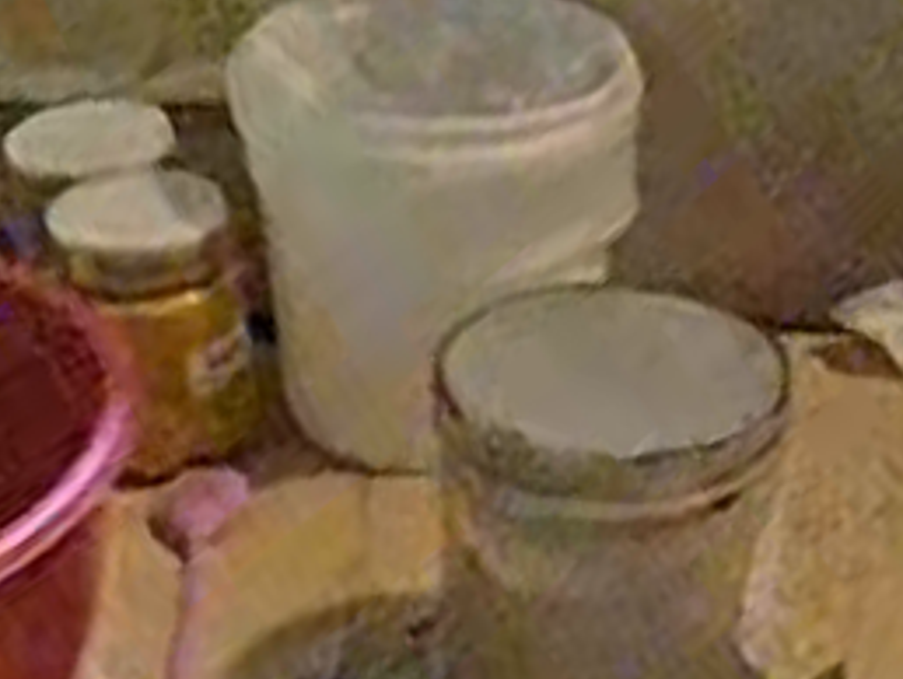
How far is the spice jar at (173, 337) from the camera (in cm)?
63.9
